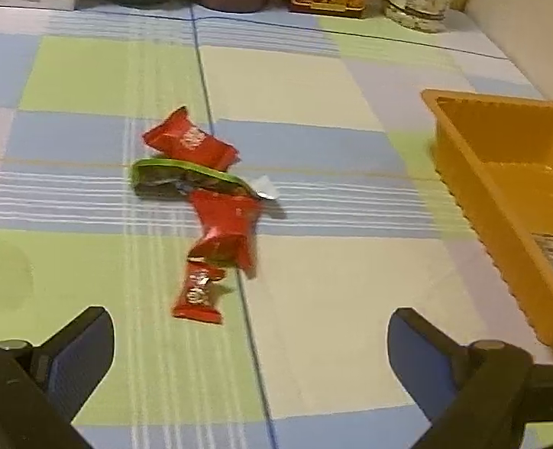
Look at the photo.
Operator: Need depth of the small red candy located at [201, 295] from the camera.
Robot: The camera is 35.6cm from the small red candy located at [201, 295].
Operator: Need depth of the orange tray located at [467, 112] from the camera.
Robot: The camera is 51.3cm from the orange tray located at [467, 112].
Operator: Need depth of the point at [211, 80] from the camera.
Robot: The camera is 56.7cm from the point at [211, 80].
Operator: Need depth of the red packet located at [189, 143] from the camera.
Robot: The camera is 44.8cm from the red packet located at [189, 143].
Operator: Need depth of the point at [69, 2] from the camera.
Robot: The camera is 60.8cm from the point at [69, 2].
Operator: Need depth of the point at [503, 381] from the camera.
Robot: The camera is 8.7cm from the point at [503, 381].
